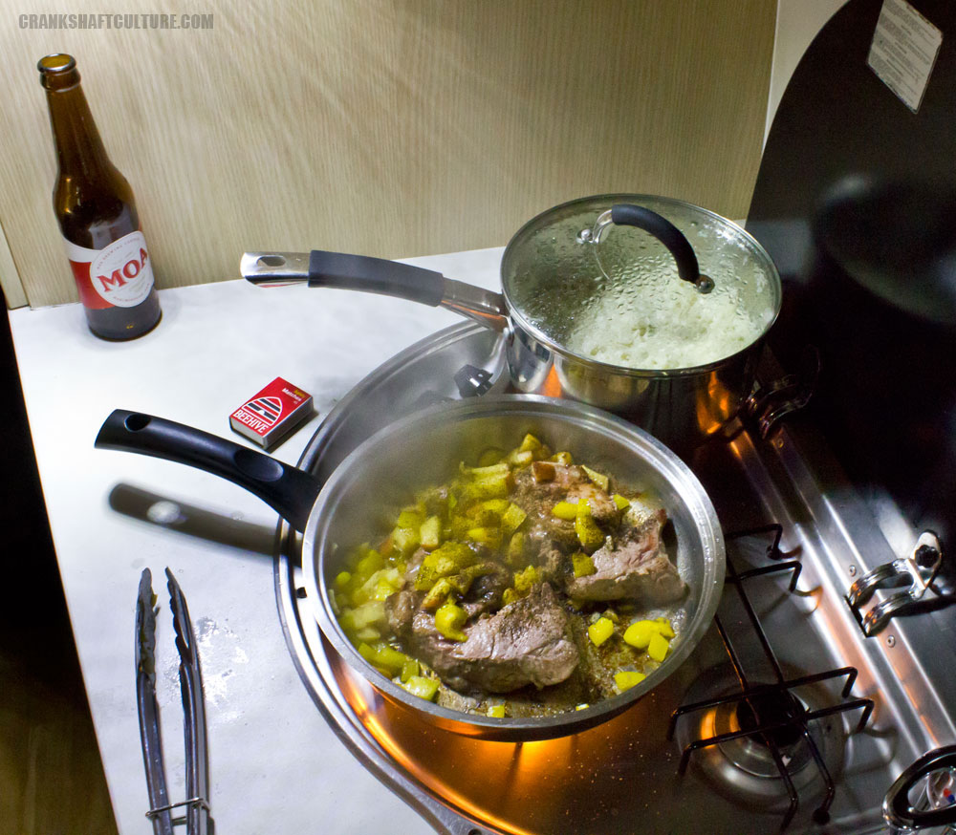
(1) How much length does the saucepan seen at 430,466 have?
Solution: 43.5 centimetres
(2) Estimate the actual length of the glass pot lid seen at 640,286.
Solution: 19.9 centimetres
(3) How wide is the beer bottle seen at 97,215 where the fingers would close on it?
Solution: 5.8 centimetres
(4) Camera-to-burner grate seen at 773,698 range?
Solution: 80.9 centimetres
(5) Compute the real length of the burner grate seen at 773,698.
Solution: 18.7 centimetres
